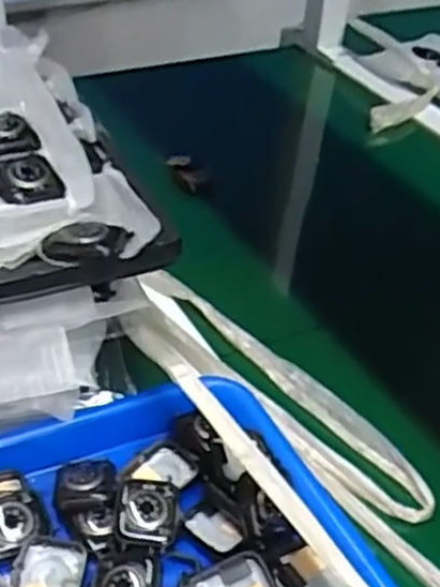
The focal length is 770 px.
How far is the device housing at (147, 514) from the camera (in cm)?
44.7
